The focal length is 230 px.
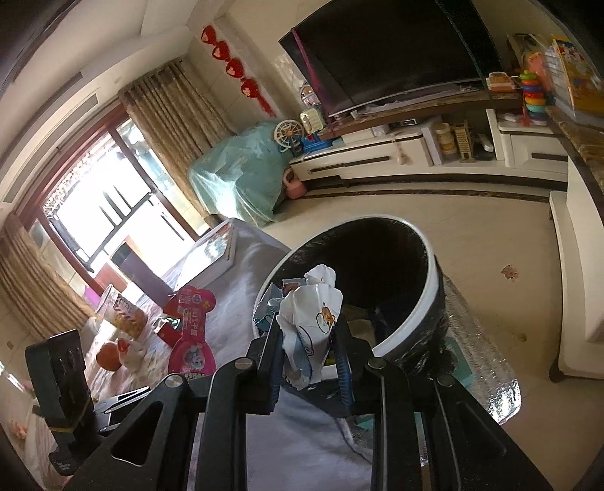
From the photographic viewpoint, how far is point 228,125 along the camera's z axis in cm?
221.7

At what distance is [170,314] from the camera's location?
365mm

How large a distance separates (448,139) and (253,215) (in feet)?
4.641

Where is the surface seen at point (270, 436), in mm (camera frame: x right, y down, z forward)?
(-31, 150, 154)

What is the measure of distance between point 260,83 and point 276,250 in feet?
5.847

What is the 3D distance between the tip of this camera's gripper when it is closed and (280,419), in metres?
0.113

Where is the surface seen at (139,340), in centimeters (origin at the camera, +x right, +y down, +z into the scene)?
(-41.5, 20.3, 44.4)

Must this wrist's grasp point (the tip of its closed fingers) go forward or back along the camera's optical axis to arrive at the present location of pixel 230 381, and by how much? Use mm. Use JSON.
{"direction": "back", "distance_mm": 62}

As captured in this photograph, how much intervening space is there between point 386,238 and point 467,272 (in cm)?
57.1

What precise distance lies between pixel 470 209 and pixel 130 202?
3.805m

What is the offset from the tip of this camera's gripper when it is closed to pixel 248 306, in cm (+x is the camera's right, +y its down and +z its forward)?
(-7.5, 2.4, 15.8)

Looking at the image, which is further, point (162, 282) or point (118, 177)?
point (118, 177)

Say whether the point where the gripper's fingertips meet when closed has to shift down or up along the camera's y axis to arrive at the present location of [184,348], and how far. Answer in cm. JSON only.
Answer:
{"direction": "down", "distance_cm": 3.3}

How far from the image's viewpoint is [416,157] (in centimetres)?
99.6

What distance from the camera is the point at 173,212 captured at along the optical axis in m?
2.167

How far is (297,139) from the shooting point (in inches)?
63.35

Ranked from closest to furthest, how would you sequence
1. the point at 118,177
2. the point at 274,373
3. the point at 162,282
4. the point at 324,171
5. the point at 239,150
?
1. the point at 274,373
2. the point at 162,282
3. the point at 324,171
4. the point at 239,150
5. the point at 118,177

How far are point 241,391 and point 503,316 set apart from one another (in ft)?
2.256

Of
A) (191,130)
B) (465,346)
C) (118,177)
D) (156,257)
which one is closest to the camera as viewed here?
(465,346)

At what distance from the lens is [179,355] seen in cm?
15.0

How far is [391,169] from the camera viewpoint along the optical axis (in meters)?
1.157

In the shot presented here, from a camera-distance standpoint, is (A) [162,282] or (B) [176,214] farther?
(B) [176,214]

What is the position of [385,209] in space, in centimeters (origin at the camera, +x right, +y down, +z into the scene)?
(40.1, -25.1, 112.2)

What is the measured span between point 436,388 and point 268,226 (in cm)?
174.2

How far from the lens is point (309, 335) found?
10.4 cm

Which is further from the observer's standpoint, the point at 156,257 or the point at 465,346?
the point at 156,257

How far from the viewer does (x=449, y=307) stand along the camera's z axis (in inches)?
16.11
